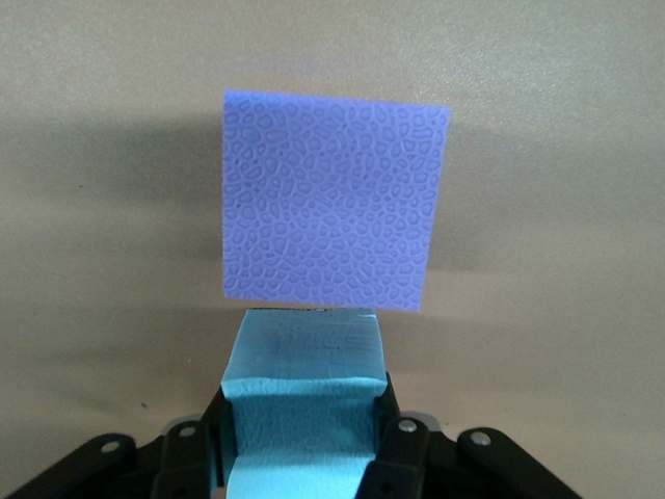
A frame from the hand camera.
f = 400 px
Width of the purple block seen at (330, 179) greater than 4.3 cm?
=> Yes.
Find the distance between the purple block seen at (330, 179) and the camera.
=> 10.8 cm.
